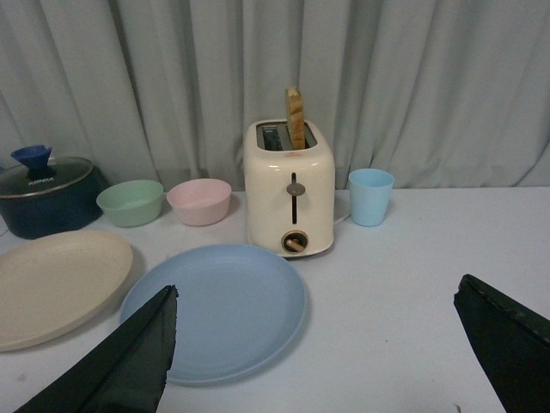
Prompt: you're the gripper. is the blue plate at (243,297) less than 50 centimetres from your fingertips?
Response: Yes.

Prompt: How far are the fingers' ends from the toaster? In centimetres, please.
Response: 35.9 centimetres.

